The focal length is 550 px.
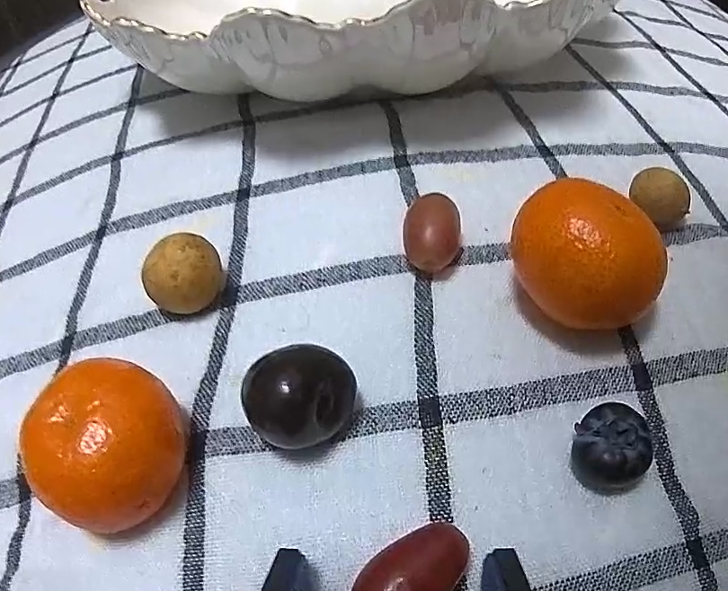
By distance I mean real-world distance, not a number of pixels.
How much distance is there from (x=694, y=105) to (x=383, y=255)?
0.19 m

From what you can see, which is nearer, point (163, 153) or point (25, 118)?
point (163, 153)

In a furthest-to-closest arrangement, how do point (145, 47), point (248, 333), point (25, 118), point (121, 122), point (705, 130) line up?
point (25, 118)
point (121, 122)
point (705, 130)
point (145, 47)
point (248, 333)

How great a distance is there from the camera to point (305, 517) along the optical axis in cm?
12.7

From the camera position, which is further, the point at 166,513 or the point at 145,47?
the point at 145,47

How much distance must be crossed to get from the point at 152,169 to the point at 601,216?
0.603ft

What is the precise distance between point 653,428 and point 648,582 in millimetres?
43

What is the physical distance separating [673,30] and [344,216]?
0.909 feet

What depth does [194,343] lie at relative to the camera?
16.7 cm

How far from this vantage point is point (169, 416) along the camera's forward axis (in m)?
0.13

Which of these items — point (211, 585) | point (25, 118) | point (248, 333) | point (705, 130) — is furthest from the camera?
point (25, 118)

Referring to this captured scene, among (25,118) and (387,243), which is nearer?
(387,243)

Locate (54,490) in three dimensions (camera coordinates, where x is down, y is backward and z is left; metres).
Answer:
(0.042, -0.110, 0.075)

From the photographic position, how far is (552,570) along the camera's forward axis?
4.44 inches

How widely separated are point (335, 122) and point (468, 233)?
89mm

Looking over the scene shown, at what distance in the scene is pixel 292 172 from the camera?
0.22m

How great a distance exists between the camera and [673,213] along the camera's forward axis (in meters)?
0.17

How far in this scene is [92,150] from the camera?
0.815 ft

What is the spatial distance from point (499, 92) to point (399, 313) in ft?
0.47

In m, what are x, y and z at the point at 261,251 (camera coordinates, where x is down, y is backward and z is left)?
(-0.016, -0.190, 0.035)

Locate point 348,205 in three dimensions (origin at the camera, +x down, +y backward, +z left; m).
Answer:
(-0.033, -0.201, 0.006)

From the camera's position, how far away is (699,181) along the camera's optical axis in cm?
20.0

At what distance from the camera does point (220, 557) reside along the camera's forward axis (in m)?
0.12
